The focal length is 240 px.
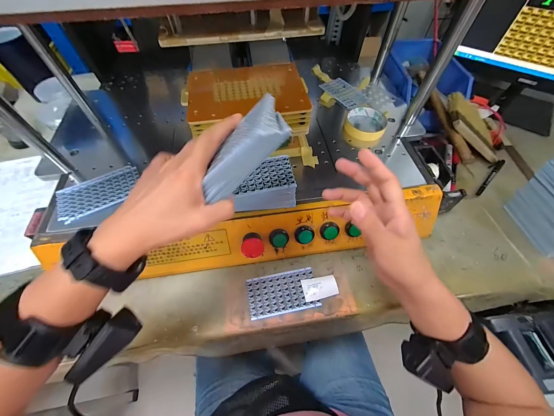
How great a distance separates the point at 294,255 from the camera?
41.4cm

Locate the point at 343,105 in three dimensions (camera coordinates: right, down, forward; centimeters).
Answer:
(14.9, -22.8, 53.1)

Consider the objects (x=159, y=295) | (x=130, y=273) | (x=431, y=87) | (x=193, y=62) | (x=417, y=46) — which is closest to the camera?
(x=130, y=273)

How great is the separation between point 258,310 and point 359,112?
17.19 inches

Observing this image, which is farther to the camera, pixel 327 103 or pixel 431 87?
pixel 327 103

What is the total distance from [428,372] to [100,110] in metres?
0.786

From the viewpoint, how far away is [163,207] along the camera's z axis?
0.210 m

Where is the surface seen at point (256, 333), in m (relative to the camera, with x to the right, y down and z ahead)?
(-0.032, 0.197, 0.372)

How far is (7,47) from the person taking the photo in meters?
0.599

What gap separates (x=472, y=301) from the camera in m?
0.406

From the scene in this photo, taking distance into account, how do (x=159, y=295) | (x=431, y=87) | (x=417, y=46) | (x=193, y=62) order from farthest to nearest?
(x=417, y=46) > (x=193, y=62) > (x=431, y=87) > (x=159, y=295)

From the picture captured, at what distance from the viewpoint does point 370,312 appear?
38.1cm

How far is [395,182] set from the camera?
0.247m

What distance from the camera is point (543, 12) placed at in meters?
0.503

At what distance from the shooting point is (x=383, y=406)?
1.573 feet

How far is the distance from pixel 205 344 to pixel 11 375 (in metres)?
0.218

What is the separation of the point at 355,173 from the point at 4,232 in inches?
25.62

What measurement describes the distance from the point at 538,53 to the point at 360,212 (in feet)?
2.252

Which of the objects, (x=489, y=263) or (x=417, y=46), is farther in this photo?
(x=417, y=46)

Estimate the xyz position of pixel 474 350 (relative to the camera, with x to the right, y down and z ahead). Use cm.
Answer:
(21.7, 15.7, 26.2)

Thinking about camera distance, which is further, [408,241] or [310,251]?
[310,251]

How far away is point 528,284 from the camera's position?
1.305 ft

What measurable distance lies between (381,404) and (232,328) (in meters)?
0.368
